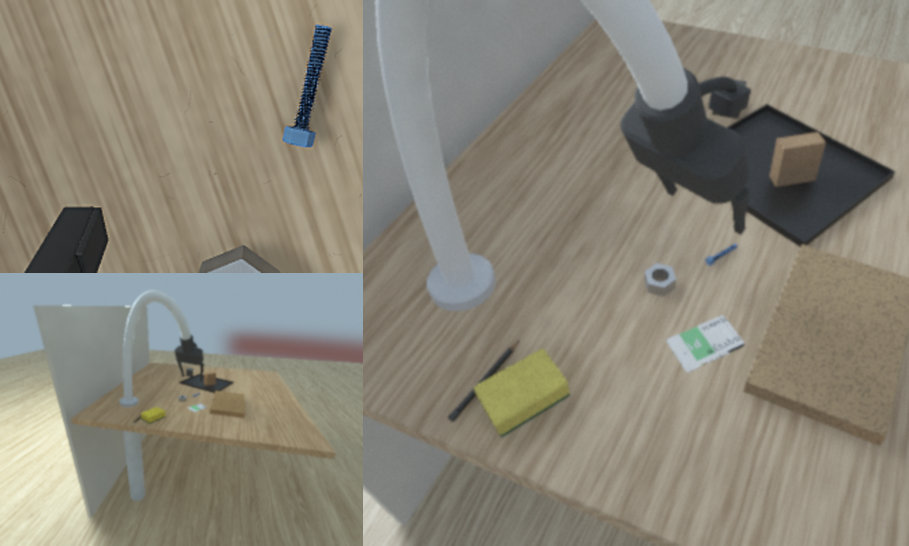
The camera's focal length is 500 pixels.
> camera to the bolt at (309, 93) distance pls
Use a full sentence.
The picture puts the bolt at (309, 93) at a depth of 0.217 m.
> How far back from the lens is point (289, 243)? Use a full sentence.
Looking through the camera, point (289, 243) is about 0.235 m away.
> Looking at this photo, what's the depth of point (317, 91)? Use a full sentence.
The range from the camera to point (317, 91) is 0.225 m.
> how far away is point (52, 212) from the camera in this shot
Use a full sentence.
The distance between the lens and point (52, 212) is 0.253 m.
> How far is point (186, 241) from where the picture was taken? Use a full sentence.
The camera is separated from point (186, 241) by 0.243 m.
